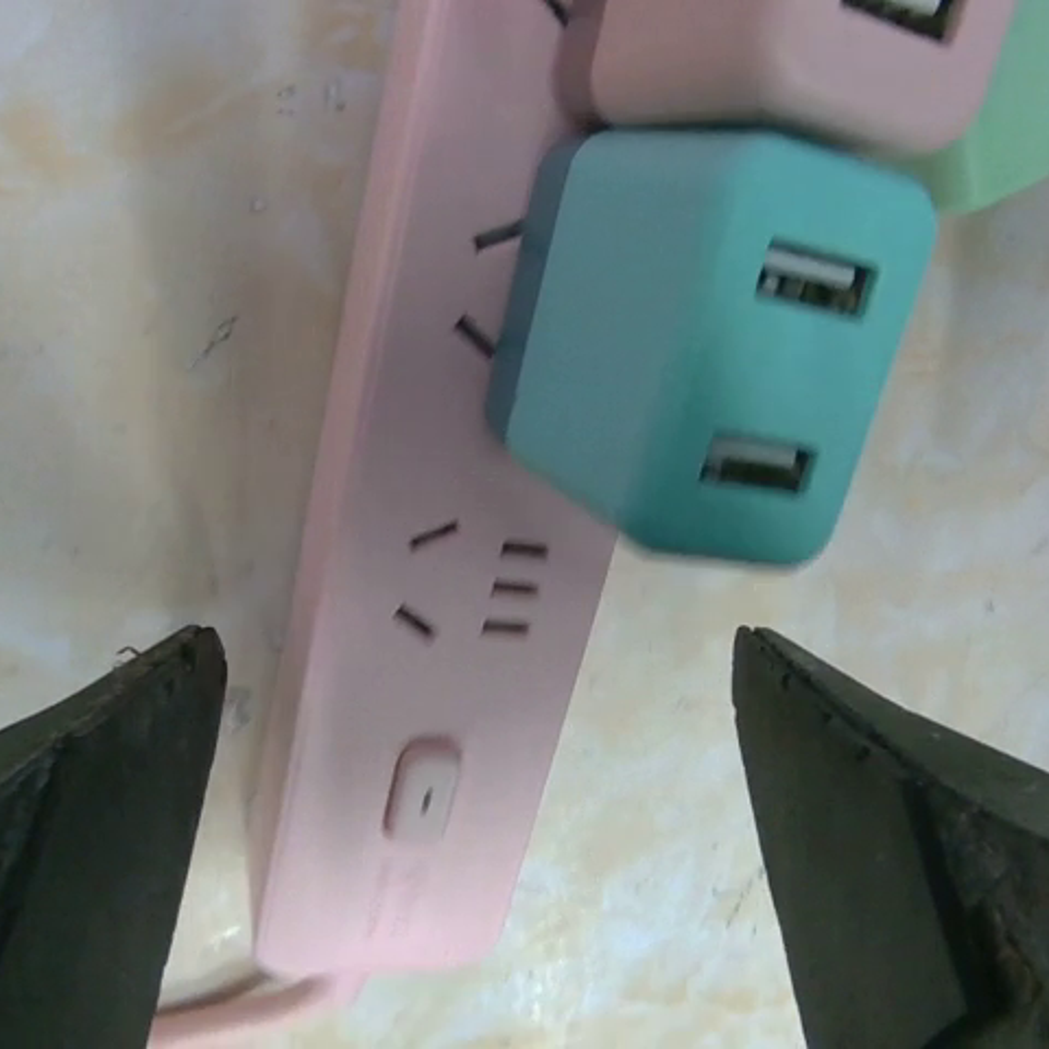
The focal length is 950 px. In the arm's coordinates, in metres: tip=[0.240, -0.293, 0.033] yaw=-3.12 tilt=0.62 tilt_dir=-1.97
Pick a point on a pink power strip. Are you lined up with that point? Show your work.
Pink power strip: pixel (455, 558)
Where the gripper would land if it went straight down: (474, 646)
Error right in the image ≈ -0.005 m
Error up in the image ≈ 0.018 m
Image right, in the arm's axes = (cos(yaw), sin(yaw)) = (cos(-3.12), sin(-3.12)) = (-1.000, -0.022)
Image up, in the arm's axes = (-sin(yaw), cos(yaw)) = (0.022, -1.000)
Move = error right * image right + error up * image up = -0.005 * (-1.000, -0.022) + 0.018 * (0.022, -1.000) = (0.005, -0.018) m
New position = tip + move = (0.240, -0.293) + (0.005, -0.018) = (0.245, -0.311) m
Distance to move = sqrt(0.005^2 + (-0.018)^2) = 0.019 m
Lined up (within 0.02 m)? 0.019 < 0.02, so yes
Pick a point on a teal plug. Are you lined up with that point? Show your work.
Teal plug: pixel (726, 245)
Where the gripper would land if it went straight down: (474, 646)
Error right in the image ≈ 0.008 m
Error up in the image ≈ 0.063 m
Image right, in the arm's axes = (cos(yaw), sin(yaw)) = (cos(-3.12), sin(-3.12)) = (-1.000, -0.022)
Image up, in the arm's axes = (-sin(yaw), cos(yaw)) = (0.022, -1.000)
Move = error right * image right + error up * image up = 0.008 * (-1.000, -0.022) + 0.063 * (0.022, -1.000) = (-0.007, -0.063) m
New position = tip + move = (0.240, -0.293) + (-0.007, -0.063) = (0.233, -0.356) m
Distance to move = sqrt((-0.007)^2 + (-0.063)^2) = 0.063 m
Lined up (within 0.02 m)? 0.063 >= 0.02, so no
